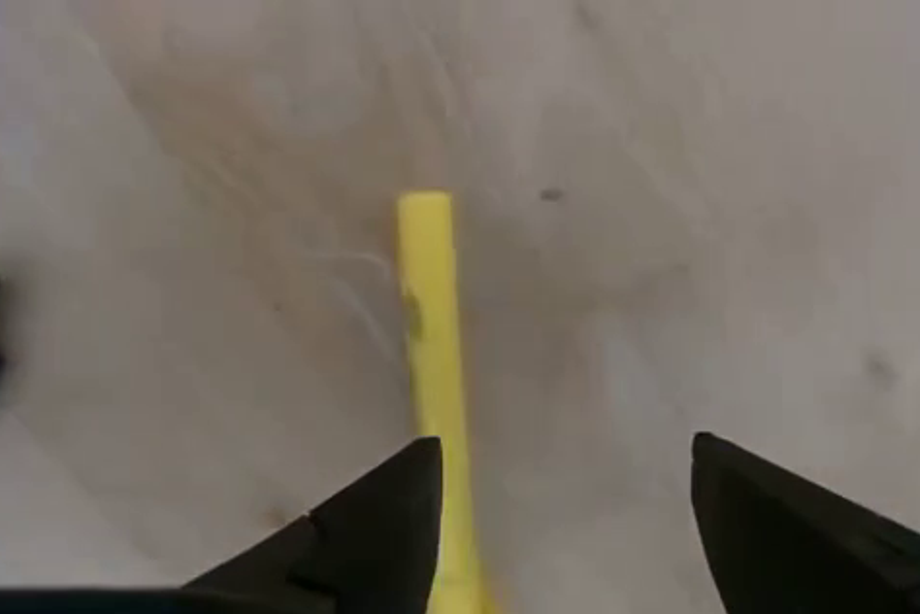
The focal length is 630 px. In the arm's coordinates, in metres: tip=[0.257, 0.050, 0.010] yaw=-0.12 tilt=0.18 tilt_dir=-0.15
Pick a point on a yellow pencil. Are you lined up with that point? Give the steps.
Yellow pencil: at (435, 370)
Spot straight below the gripper: (538, 406)
Offset right in the image ≈ -0.021 m
Offset up in the image ≈ 0.011 m
Image right, in the arm's axes = (cos(yaw), sin(yaw)) = (cos(-0.12), sin(-0.12)) = (0.993, -0.120)
Image up, in the arm's axes = (-sin(yaw), cos(yaw)) = (0.120, 0.993)
Move = offset right × image right + offset up × image up = -0.021 × (0.993, -0.120) + 0.011 × (0.120, 0.993) = (-0.020, 0.013) m
Goal = tip + move = (0.257, 0.050) + (-0.020, 0.013) = (0.237, 0.063) m
Distance to move = √((-0.020)² + 0.013²) = 0.024 m
Lined up (within 0.02 m)? 0.024 ≥ 0.02, so no
